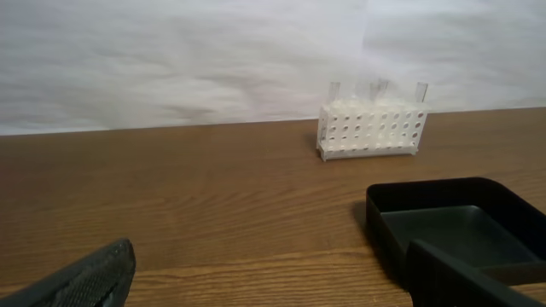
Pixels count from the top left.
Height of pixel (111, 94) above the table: 3 inches.
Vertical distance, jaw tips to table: 7 inches.
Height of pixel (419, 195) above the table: 1 inch.
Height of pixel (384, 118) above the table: 3 inches.
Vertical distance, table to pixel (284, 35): 7 inches.
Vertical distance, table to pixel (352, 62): 5 inches.
